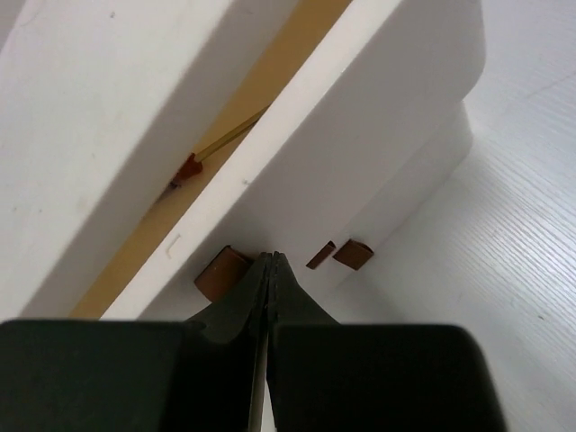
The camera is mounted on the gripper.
The camera sees the point at <4, 184> at a depth of 7 inches.
As for the point at <364, 202> and the point at <40, 303>, the farther away is the point at <364, 202>.
Of the two, the point at <378, 207> and the point at <62, 150>, the farther is the point at <378, 207>.
As the crow flies, the point at <40, 303> to the point at <500, 213> is 11 inches.
The distance from the camera to the point at <500, 213> comes out to 10 inches.
In camera coordinates, the point at <360, 124> has a depth of 5 inches.
